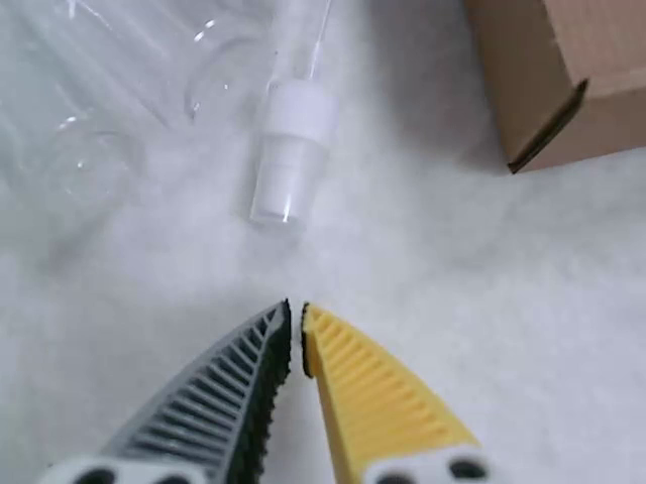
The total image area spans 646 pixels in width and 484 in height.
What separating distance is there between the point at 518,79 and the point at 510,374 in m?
0.084

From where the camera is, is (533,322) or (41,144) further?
(41,144)

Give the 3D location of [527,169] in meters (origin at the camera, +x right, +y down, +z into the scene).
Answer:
(0.063, -0.023, 0.143)

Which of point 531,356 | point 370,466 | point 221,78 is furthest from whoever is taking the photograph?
point 221,78

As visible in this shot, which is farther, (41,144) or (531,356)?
(41,144)

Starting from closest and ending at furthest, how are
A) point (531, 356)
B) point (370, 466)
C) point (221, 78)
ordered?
point (370, 466)
point (531, 356)
point (221, 78)

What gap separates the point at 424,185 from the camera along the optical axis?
14.9cm

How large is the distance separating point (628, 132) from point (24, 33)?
213 mm

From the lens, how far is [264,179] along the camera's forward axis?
5.63 inches

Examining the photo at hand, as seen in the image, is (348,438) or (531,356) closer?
(348,438)

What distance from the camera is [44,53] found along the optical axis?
175 millimetres

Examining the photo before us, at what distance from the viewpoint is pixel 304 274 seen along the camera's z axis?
148 millimetres

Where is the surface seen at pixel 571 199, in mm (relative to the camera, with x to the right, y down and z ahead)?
(77, -14, 142)

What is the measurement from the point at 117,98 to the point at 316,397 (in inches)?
5.03

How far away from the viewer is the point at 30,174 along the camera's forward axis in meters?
0.166

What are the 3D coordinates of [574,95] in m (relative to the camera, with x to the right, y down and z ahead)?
(0.053, -0.031, 0.097)

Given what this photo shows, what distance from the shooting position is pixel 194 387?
91 millimetres

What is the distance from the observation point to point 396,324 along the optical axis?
14.2 cm

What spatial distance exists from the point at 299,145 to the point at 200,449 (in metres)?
0.091

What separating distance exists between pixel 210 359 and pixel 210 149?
85mm

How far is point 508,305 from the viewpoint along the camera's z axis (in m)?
0.139

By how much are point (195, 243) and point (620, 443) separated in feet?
0.466

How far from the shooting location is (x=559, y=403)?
0.133 m
